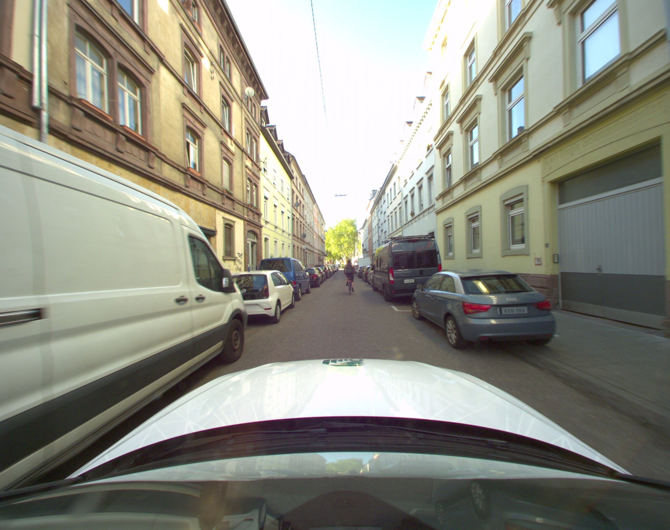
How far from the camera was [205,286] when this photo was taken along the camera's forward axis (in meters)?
3.57

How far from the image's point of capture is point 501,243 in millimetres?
9097

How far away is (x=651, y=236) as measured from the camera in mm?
4813

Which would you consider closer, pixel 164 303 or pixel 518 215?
pixel 164 303

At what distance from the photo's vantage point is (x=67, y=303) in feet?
5.36

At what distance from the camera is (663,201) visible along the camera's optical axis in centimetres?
443

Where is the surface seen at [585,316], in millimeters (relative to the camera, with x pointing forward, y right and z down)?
(5881, 5765, 1236)

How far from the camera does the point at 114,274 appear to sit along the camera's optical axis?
2019mm

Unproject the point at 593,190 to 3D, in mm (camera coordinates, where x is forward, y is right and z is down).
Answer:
(5876, 5957, -1694)

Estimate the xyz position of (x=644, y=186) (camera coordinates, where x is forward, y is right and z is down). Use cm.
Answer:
(490, 595, -148)

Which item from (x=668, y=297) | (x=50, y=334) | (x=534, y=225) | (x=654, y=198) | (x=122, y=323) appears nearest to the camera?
(x=50, y=334)

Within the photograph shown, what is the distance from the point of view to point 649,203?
15.8ft

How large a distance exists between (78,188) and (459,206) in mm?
13233

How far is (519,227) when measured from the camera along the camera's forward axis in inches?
352

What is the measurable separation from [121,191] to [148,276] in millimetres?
784

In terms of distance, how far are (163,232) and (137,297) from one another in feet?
2.64

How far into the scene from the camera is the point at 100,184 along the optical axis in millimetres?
2019

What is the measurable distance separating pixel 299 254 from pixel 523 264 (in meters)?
29.0

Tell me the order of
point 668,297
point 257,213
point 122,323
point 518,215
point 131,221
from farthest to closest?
point 257,213 → point 518,215 → point 668,297 → point 131,221 → point 122,323

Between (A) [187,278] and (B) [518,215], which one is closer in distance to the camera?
(A) [187,278]

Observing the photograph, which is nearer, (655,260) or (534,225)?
(655,260)

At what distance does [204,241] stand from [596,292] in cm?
835

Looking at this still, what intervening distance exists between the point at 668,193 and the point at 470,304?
155 inches
